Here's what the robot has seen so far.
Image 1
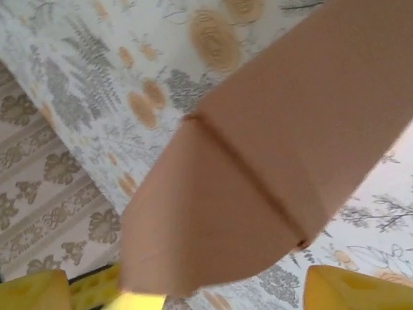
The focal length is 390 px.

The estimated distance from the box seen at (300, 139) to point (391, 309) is 3.9 cm.
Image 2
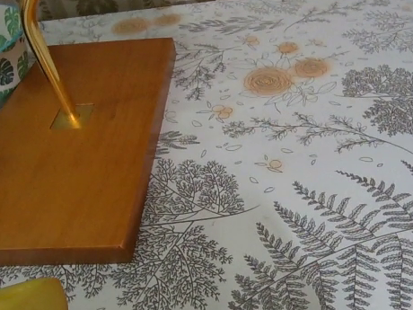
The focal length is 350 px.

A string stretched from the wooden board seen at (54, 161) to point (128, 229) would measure 7.7 cm.
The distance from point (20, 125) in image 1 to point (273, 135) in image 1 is 74.2 cm.
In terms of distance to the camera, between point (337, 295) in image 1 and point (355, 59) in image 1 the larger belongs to point (355, 59) in image 1.
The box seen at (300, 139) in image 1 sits 9.3 cm from the camera.
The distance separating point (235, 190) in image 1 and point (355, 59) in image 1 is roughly 5.2 cm.
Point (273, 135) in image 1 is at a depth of 9.1 cm.
